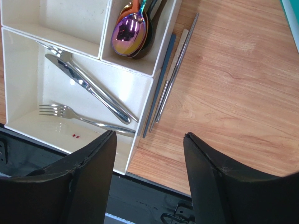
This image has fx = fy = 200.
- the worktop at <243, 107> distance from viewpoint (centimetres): 31.7
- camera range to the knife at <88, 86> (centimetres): 35.5
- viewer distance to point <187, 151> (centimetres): 13.0
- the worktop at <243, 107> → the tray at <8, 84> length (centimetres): 37.4
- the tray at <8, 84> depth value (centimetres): 31.5
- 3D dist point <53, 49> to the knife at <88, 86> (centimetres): 8.4
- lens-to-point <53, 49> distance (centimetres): 34.1
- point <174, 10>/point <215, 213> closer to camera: point <215, 213>
